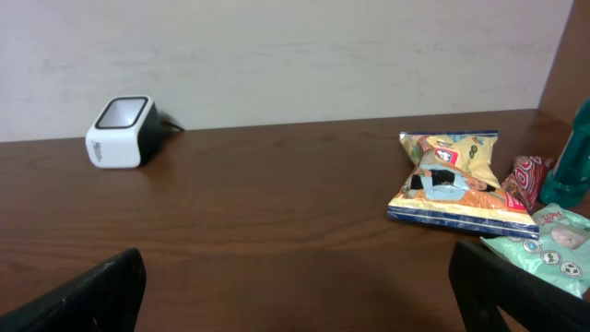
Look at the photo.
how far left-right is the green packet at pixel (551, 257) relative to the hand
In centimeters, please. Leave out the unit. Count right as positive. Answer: 23.0
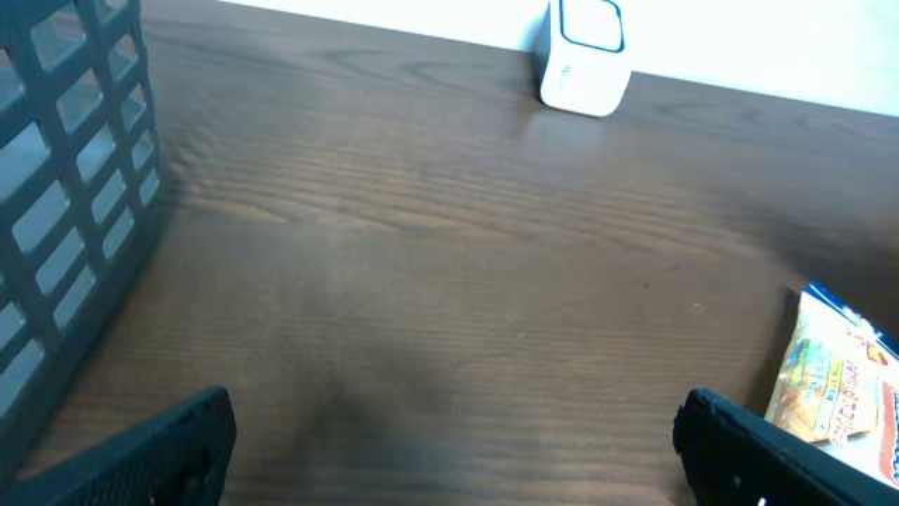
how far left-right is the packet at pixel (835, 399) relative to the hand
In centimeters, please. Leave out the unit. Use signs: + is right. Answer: 21.2
